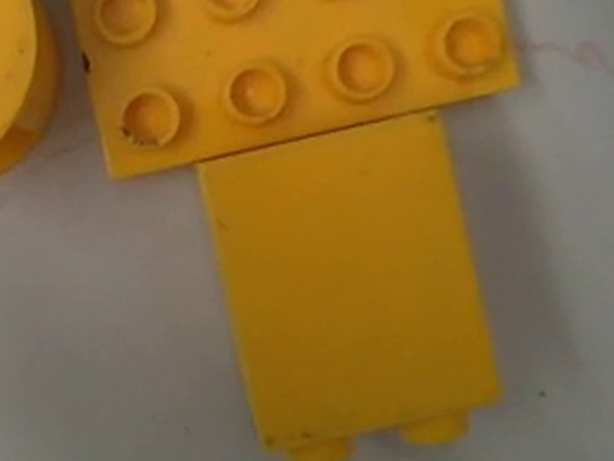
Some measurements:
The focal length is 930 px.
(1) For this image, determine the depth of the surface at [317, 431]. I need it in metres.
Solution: 0.126 m
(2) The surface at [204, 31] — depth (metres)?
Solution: 0.139 m
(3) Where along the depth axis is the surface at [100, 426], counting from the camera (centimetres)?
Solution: 14.9 cm
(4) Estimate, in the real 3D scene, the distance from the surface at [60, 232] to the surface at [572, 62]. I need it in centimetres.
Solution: 8.7 cm
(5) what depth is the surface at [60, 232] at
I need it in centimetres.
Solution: 14.6 cm
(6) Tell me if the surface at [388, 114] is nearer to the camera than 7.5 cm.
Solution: no
